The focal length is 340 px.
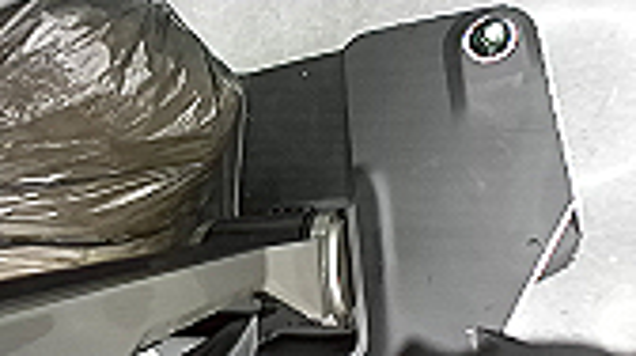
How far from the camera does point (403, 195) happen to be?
1.332 ft

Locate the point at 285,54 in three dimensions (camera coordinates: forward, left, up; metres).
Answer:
(0.786, 0.072, 0.282)

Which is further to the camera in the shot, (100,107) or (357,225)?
(357,225)

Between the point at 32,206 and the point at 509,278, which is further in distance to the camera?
the point at 509,278

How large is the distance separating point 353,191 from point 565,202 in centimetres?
21.7

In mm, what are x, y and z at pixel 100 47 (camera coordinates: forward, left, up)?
(251, 159, 96)

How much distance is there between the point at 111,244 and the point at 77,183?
0.190ft

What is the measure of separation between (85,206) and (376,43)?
1.201ft

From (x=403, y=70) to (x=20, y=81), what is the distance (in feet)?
1.22

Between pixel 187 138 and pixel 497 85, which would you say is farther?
pixel 497 85

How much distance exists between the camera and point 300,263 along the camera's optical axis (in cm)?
29.9

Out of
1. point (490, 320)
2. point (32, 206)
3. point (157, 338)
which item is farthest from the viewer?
point (490, 320)

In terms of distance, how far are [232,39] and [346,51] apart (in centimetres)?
48.3

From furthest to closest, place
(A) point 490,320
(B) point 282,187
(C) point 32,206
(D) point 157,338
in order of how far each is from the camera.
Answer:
(B) point 282,187, (A) point 490,320, (C) point 32,206, (D) point 157,338

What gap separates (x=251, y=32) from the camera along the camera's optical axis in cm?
82.3

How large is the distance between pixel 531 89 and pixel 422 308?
0.876ft

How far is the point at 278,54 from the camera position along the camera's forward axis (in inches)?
31.12

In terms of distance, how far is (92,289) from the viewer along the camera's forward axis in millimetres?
141

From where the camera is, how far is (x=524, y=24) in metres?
0.38

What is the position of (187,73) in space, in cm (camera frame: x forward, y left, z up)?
(29.4, 11.1, 9.0)

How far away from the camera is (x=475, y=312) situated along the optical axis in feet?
1.18

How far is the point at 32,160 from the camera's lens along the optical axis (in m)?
0.25

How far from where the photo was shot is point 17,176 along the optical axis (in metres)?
0.24
